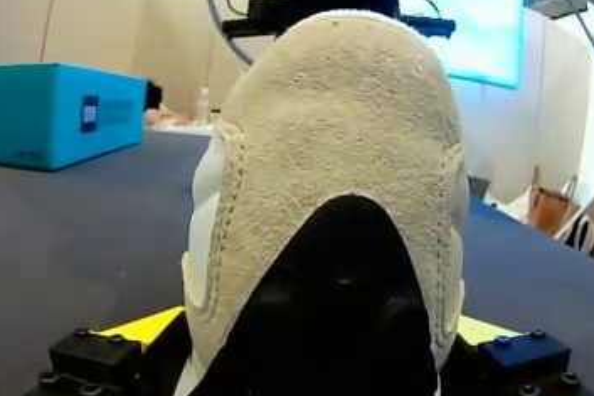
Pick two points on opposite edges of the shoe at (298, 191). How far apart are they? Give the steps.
Real size ≈ 7.0 cm
Edge pixels: (194, 196), (466, 184)
Apparent size = √((466 − 194)² + (196 − 184)²) = 272 px
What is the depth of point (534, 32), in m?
2.03
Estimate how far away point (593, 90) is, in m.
2.30
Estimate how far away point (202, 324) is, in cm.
7.9
